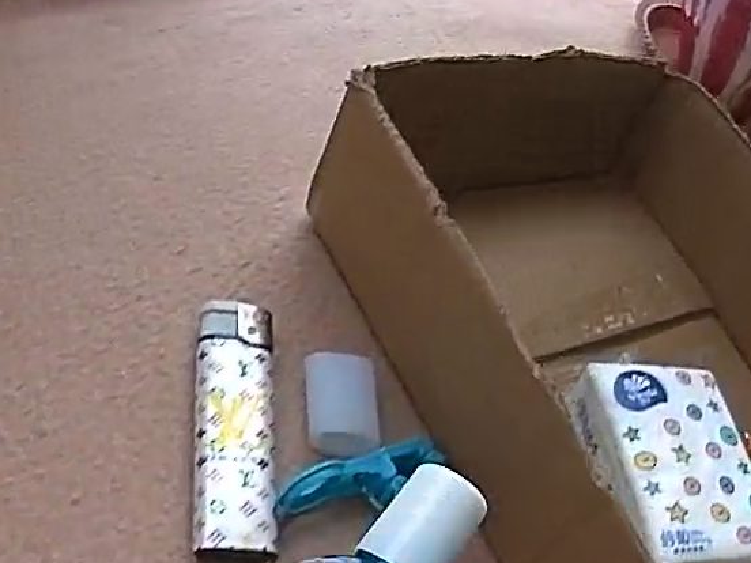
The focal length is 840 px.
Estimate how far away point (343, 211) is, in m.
0.27
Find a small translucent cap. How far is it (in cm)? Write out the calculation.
Pixel: (343, 401)
Endpoints: (335, 351), (348, 459)
Apparent size = √((348 - 335)² + (459 - 351)²) = 109 px
Physical size ≈ 3.4 cm
Depth = focal length × physical size / apparent size = 840 × 3.4 / 109 = 26.2 cm
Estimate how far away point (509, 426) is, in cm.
21.8
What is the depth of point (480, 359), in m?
0.22
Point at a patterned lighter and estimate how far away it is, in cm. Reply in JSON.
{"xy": [234, 446], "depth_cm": 23.1}
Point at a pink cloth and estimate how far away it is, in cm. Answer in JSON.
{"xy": [30, 123], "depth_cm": 29.0}
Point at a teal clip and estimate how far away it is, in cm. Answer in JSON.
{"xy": [343, 480], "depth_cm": 23.8}
